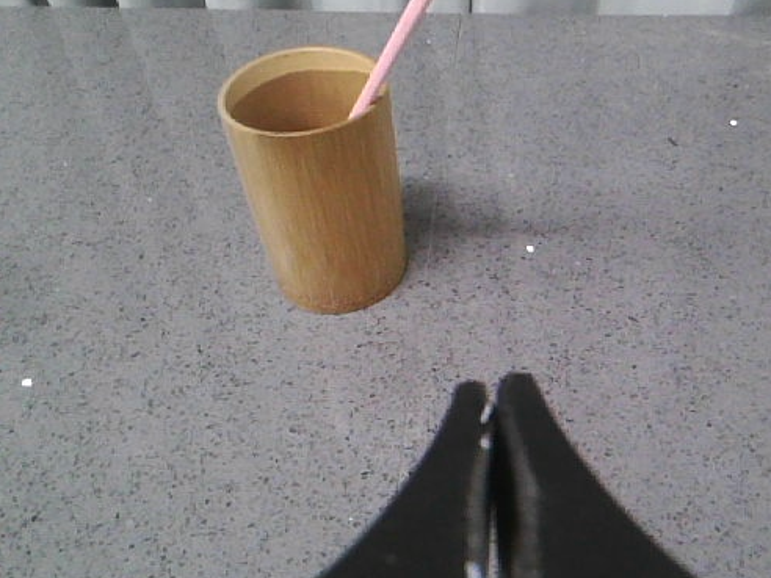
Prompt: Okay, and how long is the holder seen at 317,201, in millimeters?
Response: 145mm

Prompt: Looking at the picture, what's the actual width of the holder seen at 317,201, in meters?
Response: 0.077m

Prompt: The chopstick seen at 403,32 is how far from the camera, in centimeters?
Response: 33.3cm

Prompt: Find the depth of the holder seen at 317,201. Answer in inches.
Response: 15.0in

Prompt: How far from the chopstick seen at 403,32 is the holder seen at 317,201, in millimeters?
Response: 99mm

